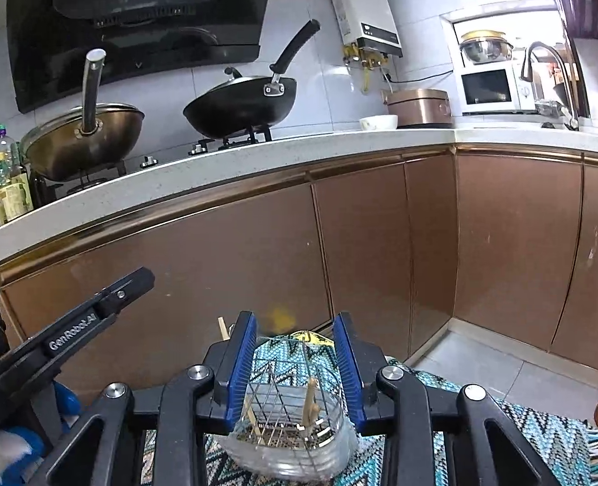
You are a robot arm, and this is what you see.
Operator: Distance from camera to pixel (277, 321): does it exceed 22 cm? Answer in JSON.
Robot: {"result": true}
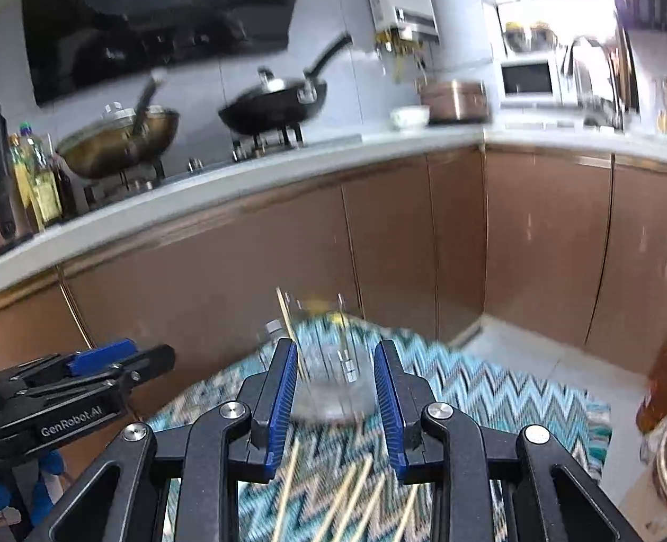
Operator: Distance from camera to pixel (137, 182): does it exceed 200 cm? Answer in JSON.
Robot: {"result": false}
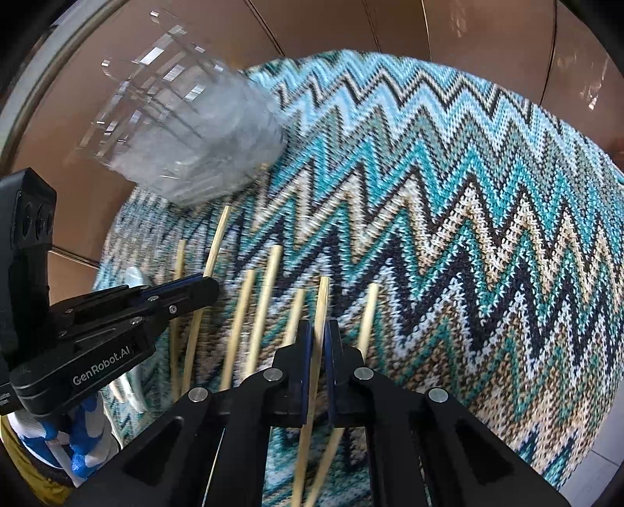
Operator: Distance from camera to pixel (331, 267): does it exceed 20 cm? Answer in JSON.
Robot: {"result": false}
